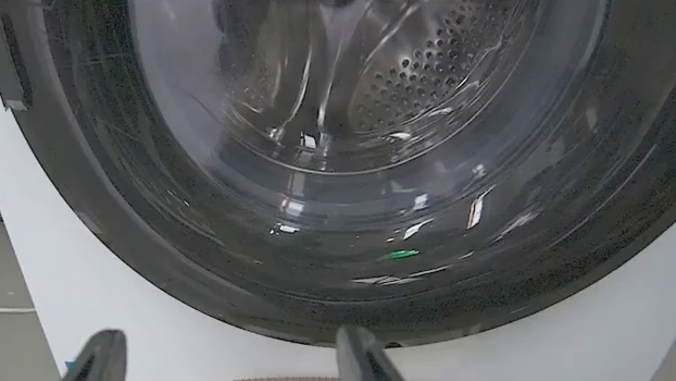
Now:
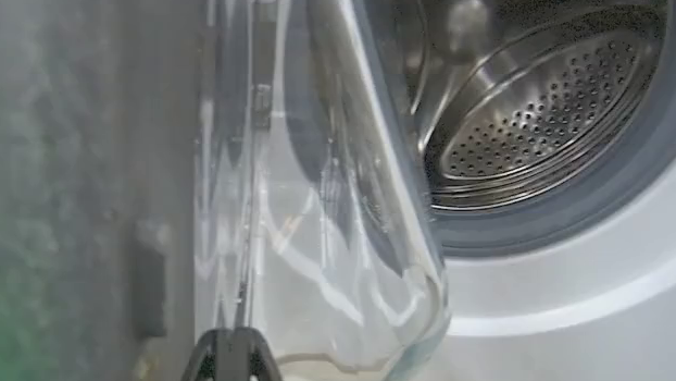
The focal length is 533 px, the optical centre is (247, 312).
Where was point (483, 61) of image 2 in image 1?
[370, 1]
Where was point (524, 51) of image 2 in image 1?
out of view
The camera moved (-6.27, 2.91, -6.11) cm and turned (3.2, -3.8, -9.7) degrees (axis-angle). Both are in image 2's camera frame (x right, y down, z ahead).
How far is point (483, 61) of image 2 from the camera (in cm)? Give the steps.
In image 1: (370, 1)
Lens distortion: small
With the camera's turn undone = (370, 1) rotated by (-3.2, 3.8, 9.7) degrees = (452, 61)
Disparity in x = 452 - 483 = -31 px
Pixels from centre = 452 - 247 = 205 px
Depth = (focal length * move right - pixels from centre * move ahead) / disparity = (533 * (-6.27) - 205 * (-6.11)) / (-31) = (-3341.91 - (-1252.55)) / (-31) = -2089.36 / (-31) = 67.4 cm
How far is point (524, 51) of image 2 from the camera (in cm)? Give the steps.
In image 1: out of view, so can't triangulate
Estimated depth ~ 65.8 cm
